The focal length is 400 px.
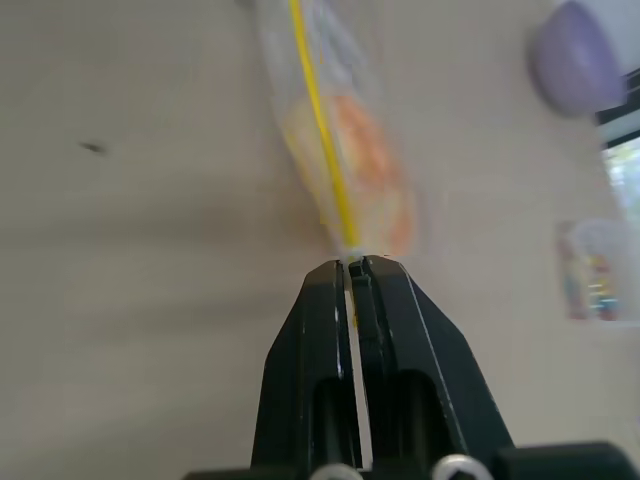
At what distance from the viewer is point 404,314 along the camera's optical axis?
0.069 m

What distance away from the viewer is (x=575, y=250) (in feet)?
1.331

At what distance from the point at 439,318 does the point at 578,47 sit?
496mm

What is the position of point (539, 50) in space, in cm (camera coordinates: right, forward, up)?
(24.0, 42.0, 20.4)

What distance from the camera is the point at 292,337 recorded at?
0.232ft

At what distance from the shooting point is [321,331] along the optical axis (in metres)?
0.069

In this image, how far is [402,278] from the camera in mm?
78

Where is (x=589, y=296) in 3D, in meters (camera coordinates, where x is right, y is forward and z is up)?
(0.280, 0.401, -0.058)

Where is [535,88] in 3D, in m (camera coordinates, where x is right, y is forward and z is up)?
(0.248, 0.443, 0.172)

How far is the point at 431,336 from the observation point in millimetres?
66

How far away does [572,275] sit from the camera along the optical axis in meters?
0.391

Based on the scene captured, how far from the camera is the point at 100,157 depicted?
17.3 cm

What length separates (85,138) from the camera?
6.74 inches

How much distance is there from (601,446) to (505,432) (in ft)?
0.037
